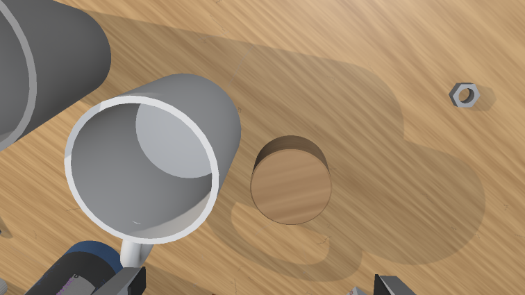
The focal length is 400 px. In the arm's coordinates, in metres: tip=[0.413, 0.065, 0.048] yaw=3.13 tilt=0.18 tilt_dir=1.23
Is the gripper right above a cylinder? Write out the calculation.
Cylinder: pixel (291, 180)
Where the gripper would land: (269, 196)
Error right in the image ≈ 0.012 m
Error up in the image ≈ 0.010 m
Image right, in the arm's axes = (cos(yaw), sin(yaw)) = (cos(3.13), sin(3.13)) = (-1.000, 0.012)
Image up, in the arm's axes = (-sin(yaw), cos(yaw)) = (-0.012, -1.000)
Move = error right × image right + error up × image up = 0.012 × (-1.000, 0.012) + 0.010 × (-0.012, -1.000) = (-0.012, -0.010) m
Target = tip + move = (0.413, 0.065) + (-0.012, -0.010) = (0.401, 0.055) m
Distance to move = √((-0.012)² + (-0.010)²) = 0.016 m
Lined up (within 0.02 m)? 0.016 < 0.02, so yes
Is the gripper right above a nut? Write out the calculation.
Nut: pixel (469, 99)
Where the gripper would land: (269, 196)
Error right in the image ≈ 0.110 m
Error up in the image ≈ 0.054 m
Image right, in the arm's axes = (cos(yaw), sin(yaw)) = (cos(3.13), sin(3.13)) = (-1.000, 0.012)
Image up, in the arm's axes = (-sin(yaw), cos(yaw)) = (-0.012, -1.000)
Move = error right × image right + error up × image up = 0.110 × (-1.000, 0.012) + 0.054 × (-0.012, -1.000) = (-0.111, -0.053) m
Target = tip + move = (0.413, 0.065) + (-0.111, -0.053) = (0.302, 0.012) m
Distance to move = √((-0.111)² + (-0.053)²) = 0.123 m
Lined up (within 0.02 m)? 0.123 ≥ 0.02, so no
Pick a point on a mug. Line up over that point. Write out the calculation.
Mug: pixel (153, 160)
Where the gripper would land: (269, 196)
Error right in the image ≈ -0.076 m
Error up in the image ≈ 0.009 m
Image right, in the arm's axes = (cos(yaw), sin(yaw)) = (cos(3.13), sin(3.13)) = (-1.000, 0.012)
Image up, in the arm's axes = (-sin(yaw), cos(yaw)) = (-0.012, -1.000)
Move = error right × image right + error up × image up = -0.076 × (-1.000, 0.012) + 0.009 × (-0.012, -1.000) = (0.076, -0.010) m
Target = tip + move = (0.413, 0.065) + (0.076, -0.010) = (0.489, 0.055) m
Distance to move = √(0.076² + (-0.010)²) = 0.077 m
Already lined up (within 0.02 m)? 0.077 ≥ 0.02, so no
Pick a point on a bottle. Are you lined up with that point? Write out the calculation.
Bottle: pixel (61, 289)
Where the gripper would land: (269, 196)
Error right in the image ≈ -0.119 m
Error up in the image ≈ -0.056 m
Image right, in the arm's axes = (cos(yaw), sin(yaw)) = (cos(3.13), sin(3.13)) = (-1.000, 0.012)
Image up, in the arm's axes = (-sin(yaw), cos(yaw)) = (-0.012, -1.000)
Move = error right × image right + error up × image up = -0.119 × (-1.000, 0.012) + (-0.056) × (-0.012, -1.000) = (0.120, 0.055) m
Target = tip + move = (0.413, 0.065) + (0.120, 0.055) = (0.533, 0.120) m
Distance to move = √(0.120² + 0.055²) = 0.132 m
Lined up (within 0.02 m)? 0.132 ≥ 0.02, so no
